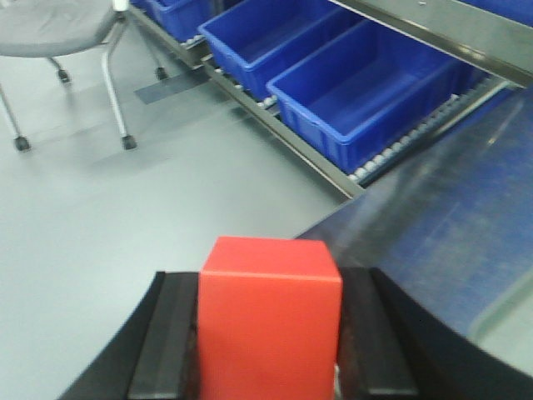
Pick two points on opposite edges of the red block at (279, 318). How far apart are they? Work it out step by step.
Physical size ~ 3.3 cm
Edge pixels: (198, 318), (339, 318)
Apparent size = 339 - 198 = 141 px
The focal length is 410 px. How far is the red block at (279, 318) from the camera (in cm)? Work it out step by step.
Distance = focal length * physical size / apparent size = 410 * 3.3 / 141 = 9.6 cm
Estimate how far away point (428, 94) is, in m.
1.117
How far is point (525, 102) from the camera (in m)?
0.453
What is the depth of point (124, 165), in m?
1.563
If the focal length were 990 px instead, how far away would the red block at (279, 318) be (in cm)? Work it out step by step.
Distance = focal length * physical size / apparent size = 990 * 3.3 / 141 = 23.2 cm
